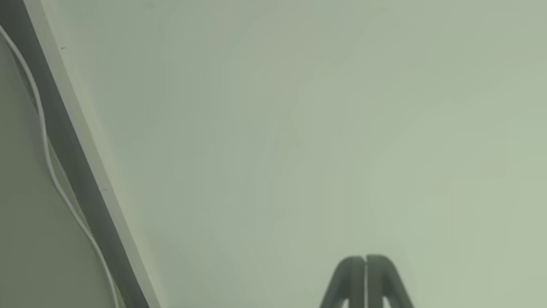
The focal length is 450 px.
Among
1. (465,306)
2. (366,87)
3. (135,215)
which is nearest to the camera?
(366,87)

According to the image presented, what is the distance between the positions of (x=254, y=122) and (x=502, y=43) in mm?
356

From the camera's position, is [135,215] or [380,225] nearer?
[380,225]

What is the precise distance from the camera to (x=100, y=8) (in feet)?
2.262

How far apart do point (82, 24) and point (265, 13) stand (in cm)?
25.4

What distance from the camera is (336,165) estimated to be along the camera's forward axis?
0.683 metres

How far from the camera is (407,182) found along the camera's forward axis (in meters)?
0.662

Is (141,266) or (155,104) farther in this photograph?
(141,266)

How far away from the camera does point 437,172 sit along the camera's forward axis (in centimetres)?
64.4

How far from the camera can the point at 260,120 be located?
27.14 inches

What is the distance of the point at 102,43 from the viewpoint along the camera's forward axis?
70.7 centimetres

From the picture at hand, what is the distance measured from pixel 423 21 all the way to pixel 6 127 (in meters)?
0.573

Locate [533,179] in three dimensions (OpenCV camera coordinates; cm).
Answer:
(37.8, 3.1, 60.7)

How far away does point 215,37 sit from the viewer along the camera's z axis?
2.174 ft

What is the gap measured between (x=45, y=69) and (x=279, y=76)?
0.332 m

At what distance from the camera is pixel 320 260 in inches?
29.68

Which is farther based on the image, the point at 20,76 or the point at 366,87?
the point at 20,76

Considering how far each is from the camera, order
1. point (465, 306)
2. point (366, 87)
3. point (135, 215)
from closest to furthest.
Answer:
point (366, 87)
point (465, 306)
point (135, 215)

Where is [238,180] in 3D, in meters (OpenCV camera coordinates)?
(-0.052, 0.043, 0.735)

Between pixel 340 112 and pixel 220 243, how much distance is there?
0.312 m

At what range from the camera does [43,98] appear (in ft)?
2.448

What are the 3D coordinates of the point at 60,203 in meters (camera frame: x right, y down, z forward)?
(-0.324, 0.080, 0.774)

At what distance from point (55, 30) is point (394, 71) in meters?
0.466
